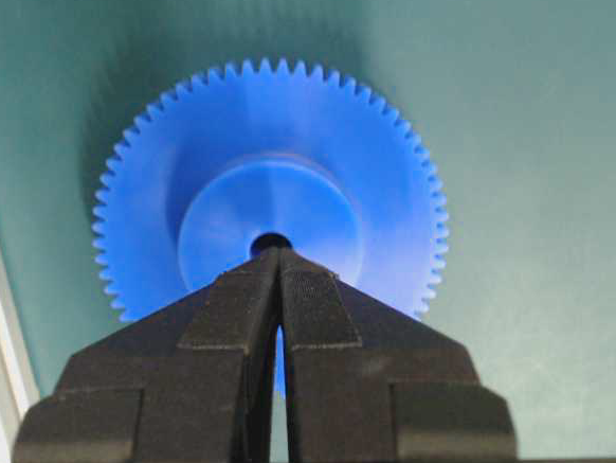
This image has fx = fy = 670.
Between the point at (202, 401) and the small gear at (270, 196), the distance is 99 millimeters.
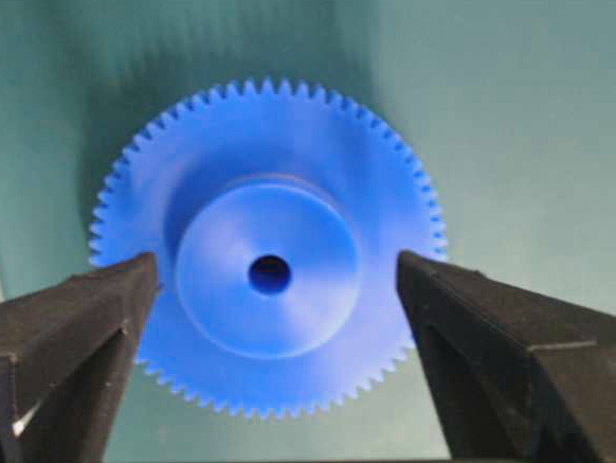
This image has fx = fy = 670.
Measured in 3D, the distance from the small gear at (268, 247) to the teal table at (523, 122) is 86 millimeters.
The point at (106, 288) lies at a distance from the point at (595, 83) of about 152 millimeters.
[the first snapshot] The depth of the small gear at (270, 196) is 184 millimeters.
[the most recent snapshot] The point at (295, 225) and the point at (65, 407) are 78 millimeters apart.
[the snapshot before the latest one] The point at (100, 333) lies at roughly 219 millimeters from the camera.
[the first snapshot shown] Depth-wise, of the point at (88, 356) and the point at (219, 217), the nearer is the point at (88, 356).
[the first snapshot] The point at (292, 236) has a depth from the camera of 187 millimeters.
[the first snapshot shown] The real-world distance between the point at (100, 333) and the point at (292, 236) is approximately 78 millimeters.
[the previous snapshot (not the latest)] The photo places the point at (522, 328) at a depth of 224 millimeters.
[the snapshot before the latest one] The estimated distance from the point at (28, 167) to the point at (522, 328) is 166 millimeters.
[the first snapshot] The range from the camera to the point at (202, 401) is 90 millimeters.
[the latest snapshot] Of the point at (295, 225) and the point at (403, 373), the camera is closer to the point at (295, 225).
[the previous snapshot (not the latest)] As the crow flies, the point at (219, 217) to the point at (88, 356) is 92 millimeters.
